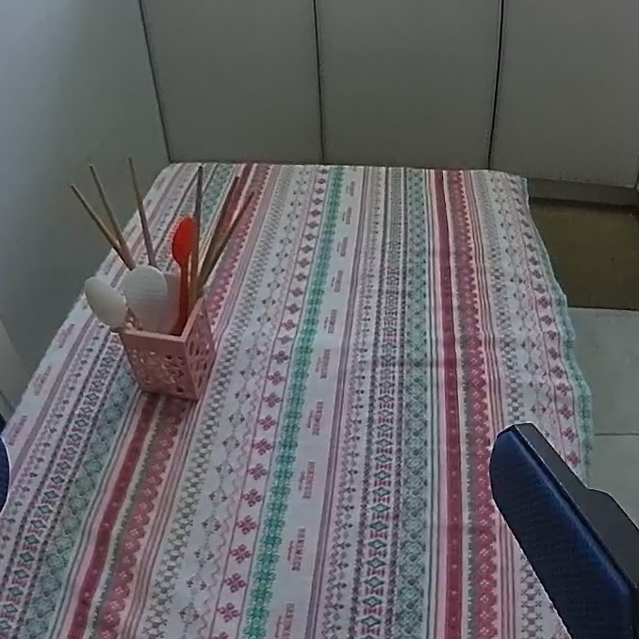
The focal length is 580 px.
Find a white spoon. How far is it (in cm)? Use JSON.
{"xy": [145, 285], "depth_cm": 56.2}
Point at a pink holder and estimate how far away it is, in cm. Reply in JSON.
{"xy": [172, 366], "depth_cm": 57.2}
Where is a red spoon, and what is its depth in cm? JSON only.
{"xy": [182, 246], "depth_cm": 54.9}
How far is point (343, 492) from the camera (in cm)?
50.6
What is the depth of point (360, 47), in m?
1.208
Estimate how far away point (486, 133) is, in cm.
126.2
